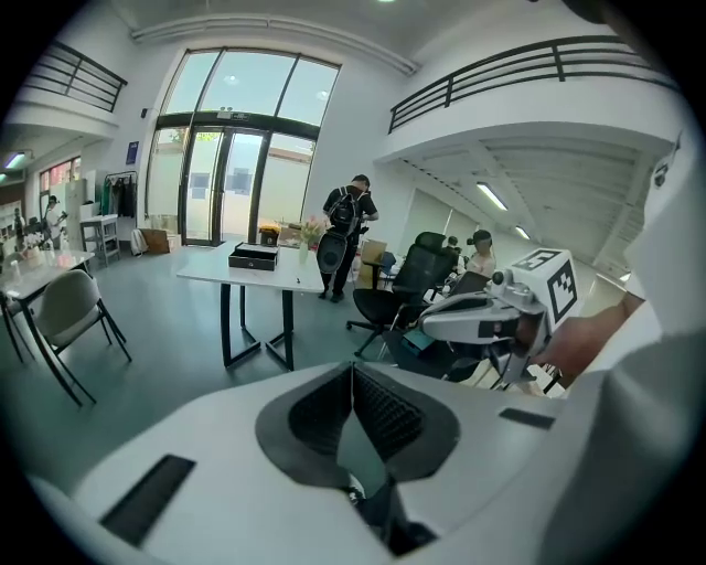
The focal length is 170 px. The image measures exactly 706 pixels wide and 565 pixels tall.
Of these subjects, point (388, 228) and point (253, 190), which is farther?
point (388, 228)

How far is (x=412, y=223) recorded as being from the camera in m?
4.02

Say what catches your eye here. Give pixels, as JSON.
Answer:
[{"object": "box", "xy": [254, 257]}]

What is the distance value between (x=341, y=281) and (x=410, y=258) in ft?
3.23

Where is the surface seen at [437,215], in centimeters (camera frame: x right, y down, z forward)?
(234.5, -183.2, 416.0)

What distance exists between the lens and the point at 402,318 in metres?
1.21

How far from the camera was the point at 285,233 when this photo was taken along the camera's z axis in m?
2.85

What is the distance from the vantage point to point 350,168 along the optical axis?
9.940ft

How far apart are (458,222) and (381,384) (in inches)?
225.82

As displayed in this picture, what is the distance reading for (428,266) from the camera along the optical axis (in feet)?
4.45

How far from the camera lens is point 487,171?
7.023 ft

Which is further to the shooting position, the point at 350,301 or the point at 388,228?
the point at 388,228

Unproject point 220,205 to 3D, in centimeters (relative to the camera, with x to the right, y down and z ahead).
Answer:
(-264.2, -151.3, 263.2)

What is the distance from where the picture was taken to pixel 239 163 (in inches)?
97.87

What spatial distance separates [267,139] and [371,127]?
6.928ft

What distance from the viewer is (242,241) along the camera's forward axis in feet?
10.29

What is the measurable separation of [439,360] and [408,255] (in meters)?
1.06

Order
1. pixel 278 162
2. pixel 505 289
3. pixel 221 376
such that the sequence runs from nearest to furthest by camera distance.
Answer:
pixel 505 289
pixel 221 376
pixel 278 162
